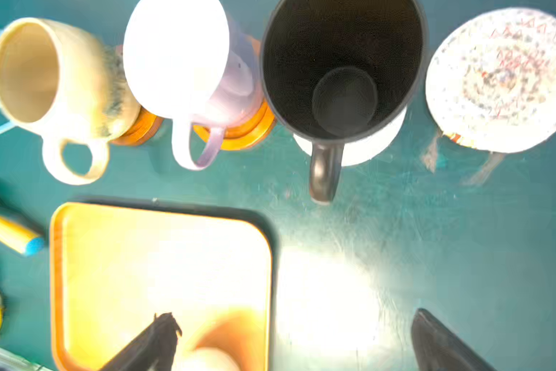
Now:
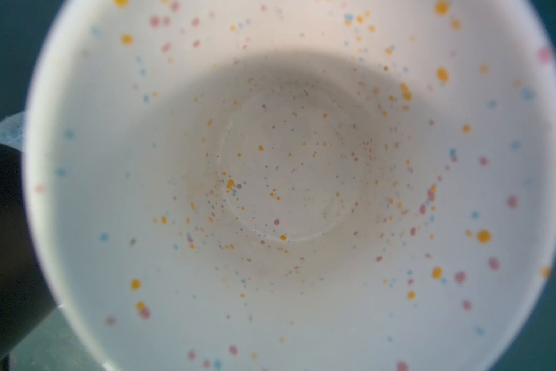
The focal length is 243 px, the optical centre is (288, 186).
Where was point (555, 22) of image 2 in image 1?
out of view
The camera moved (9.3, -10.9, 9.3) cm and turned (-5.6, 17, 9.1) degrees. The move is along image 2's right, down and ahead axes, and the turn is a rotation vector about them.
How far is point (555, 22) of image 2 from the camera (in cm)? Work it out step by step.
Same point in image 1: out of view, so can't triangulate
Depth ≈ 13.7 cm
